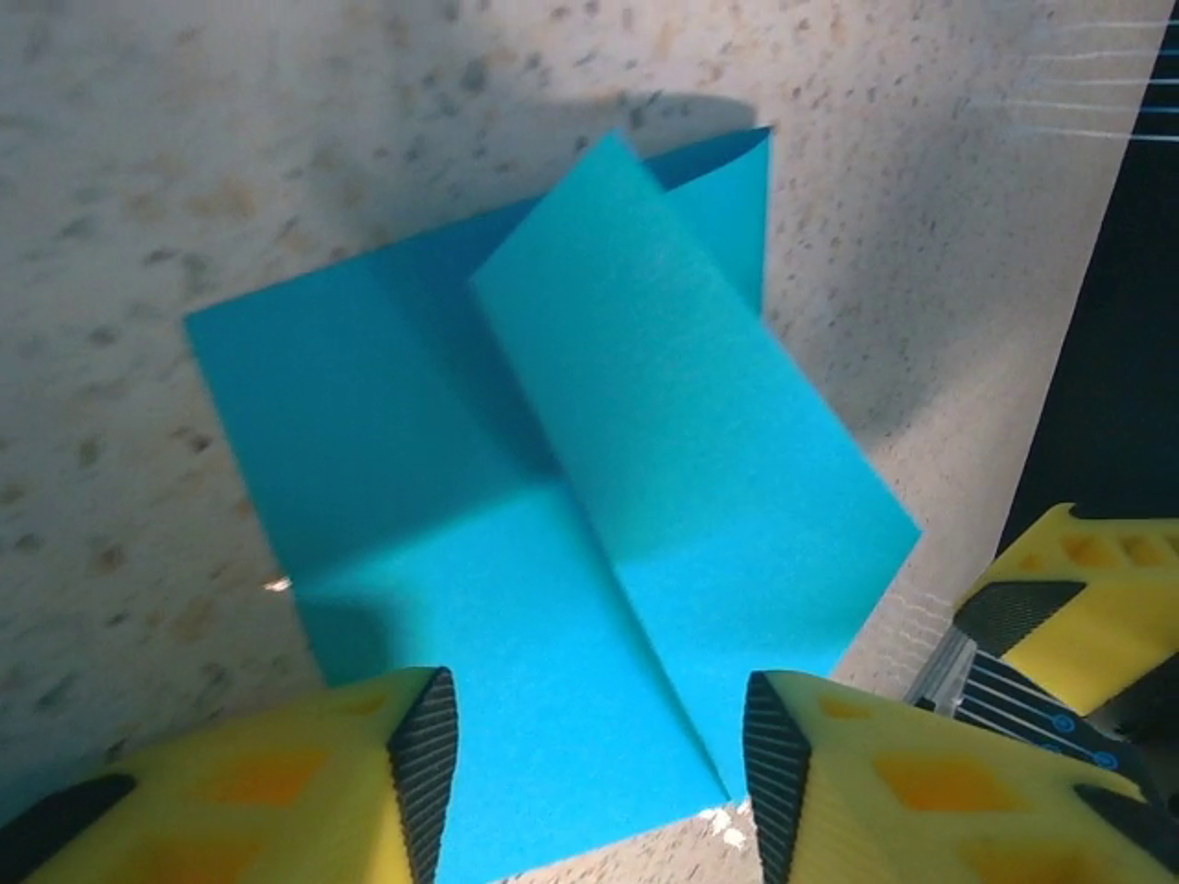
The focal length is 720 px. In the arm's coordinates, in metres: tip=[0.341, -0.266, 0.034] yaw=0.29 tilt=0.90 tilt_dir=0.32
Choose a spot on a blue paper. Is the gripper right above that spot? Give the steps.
Blue paper: at (431, 538)
Going straight down, the gripper lands at: (502, 644)
Gap right in the image ≈ -0.008 m
Gap up in the image ≈ 0.021 m
Image right, in the arm's axes = (cos(yaw), sin(yaw)) = (cos(0.29), sin(0.29)) = (0.958, 0.286)
Image up, in the arm's axes = (-sin(yaw), cos(yaw)) = (-0.286, 0.958)
Move = gap right × image right + gap up × image up = -0.008 × (0.958, 0.286) + 0.021 × (-0.286, 0.958) = (-0.014, 0.018) m
Target = tip + move = (0.341, -0.266) + (-0.014, 0.018) = (0.327, -0.248) m
Distance to move = √((-0.014)² + 0.018²) = 0.023 m
Lined up (within 0.02 m)? 0.023 ≥ 0.02, so no
